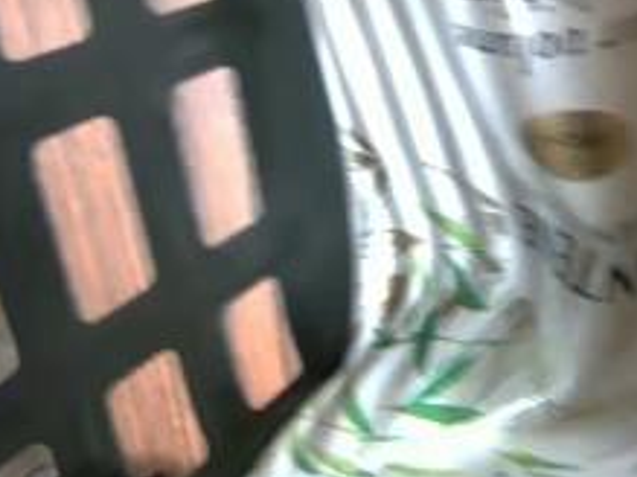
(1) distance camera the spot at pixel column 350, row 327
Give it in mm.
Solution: 156
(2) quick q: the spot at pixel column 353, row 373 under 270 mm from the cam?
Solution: Yes
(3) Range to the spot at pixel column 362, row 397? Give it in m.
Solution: 0.150
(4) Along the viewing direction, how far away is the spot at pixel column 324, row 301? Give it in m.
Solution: 0.153
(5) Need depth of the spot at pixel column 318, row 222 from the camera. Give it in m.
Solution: 0.149
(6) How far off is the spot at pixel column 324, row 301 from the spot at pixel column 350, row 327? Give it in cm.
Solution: 0.7
